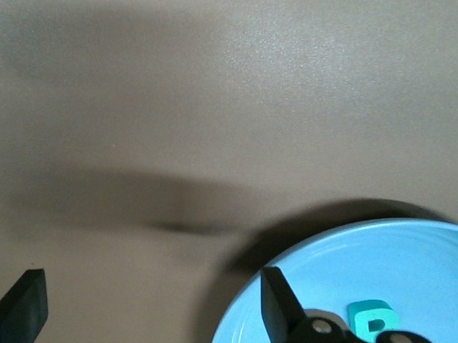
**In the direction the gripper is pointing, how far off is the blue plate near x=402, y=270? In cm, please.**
4.1 cm.

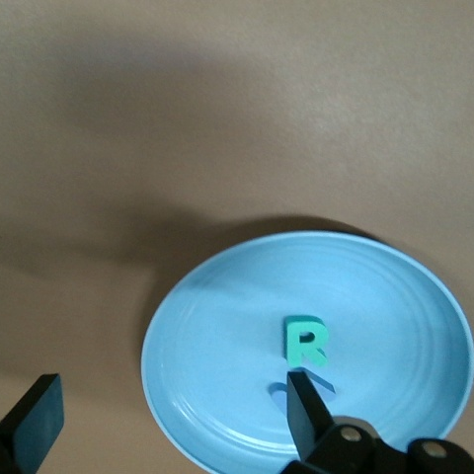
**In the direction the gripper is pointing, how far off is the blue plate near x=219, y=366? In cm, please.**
8.9 cm.

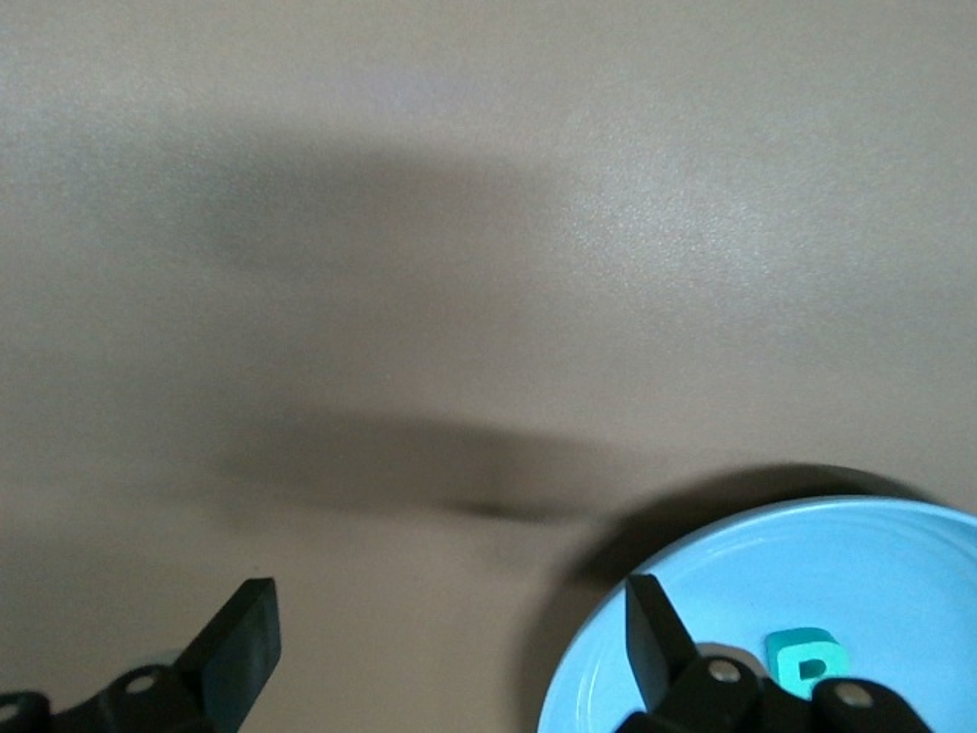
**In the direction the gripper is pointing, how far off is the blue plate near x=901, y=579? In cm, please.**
4.1 cm.

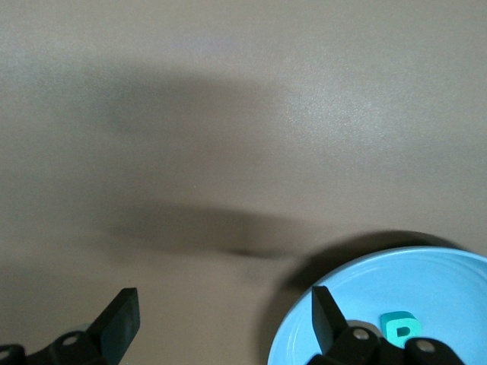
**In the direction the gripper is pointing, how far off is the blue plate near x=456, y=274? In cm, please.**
4.0 cm.

